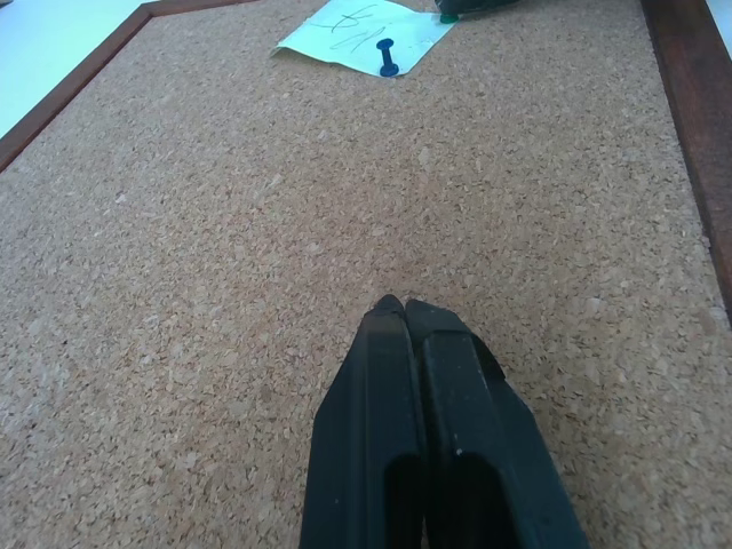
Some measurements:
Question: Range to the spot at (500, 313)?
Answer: 10.4 cm

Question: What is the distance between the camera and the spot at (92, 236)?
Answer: 15.5 cm

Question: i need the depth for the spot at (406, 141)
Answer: 14.8 cm

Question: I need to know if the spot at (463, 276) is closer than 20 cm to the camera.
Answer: yes

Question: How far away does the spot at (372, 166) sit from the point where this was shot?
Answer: 14.4 cm

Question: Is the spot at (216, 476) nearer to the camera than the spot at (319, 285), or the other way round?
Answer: the spot at (216, 476)

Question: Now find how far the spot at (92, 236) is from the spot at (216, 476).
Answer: 10.4 cm

